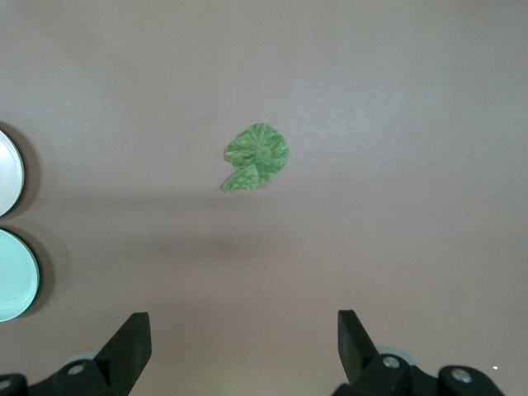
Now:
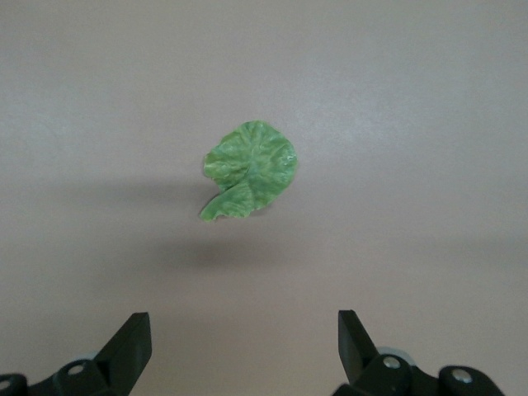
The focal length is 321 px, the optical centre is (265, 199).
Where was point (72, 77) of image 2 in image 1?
[136, 92]
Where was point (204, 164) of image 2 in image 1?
[225, 152]
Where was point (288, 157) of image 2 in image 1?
[282, 148]
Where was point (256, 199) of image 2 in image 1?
[260, 176]
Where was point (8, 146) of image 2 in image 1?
[90, 139]
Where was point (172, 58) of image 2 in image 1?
[205, 80]
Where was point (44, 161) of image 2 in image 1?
[114, 149]
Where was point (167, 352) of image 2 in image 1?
[196, 286]
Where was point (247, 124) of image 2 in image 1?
[255, 125]
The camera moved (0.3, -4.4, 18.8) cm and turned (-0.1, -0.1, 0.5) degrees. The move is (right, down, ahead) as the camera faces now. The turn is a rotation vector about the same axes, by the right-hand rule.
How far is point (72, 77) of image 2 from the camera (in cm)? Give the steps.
Match in image 1: (136, 92)
Lens distortion: small
Without the rotation = (136, 92) rotated by (0.1, 0.1, -0.5) degrees = (136, 93)
Disparity in x = 136 - 72 = 64 px
Pixels from centre = 136 - 265 = -129 px
Depth = (focal length * move right - pixels from centre * move ahead) / disparity = (321 * 0.3 - (-129) * 18.8) / 64 = (96.3 - (-2425.2)) / 64 = 2521.5 / 64 = 39.4 cm
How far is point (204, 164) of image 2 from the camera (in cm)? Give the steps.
Match in image 1: (225, 152)
Lens distortion: small
Without the rotation = (225, 152) rotated by (0.1, 0.1, -0.5) degrees = (225, 152)
Disparity in x = 225 - 204 = 21 px
Pixels from centre = 225 - 265 = -40 px
Depth = (focal length * move right - pixels from centre * move ahead) / disparity = (321 * 0.3 - (-40) * 18.8) / 21 = (96.3 - (-752)) / 21 = 848.3 / 21 = 40.4 cm
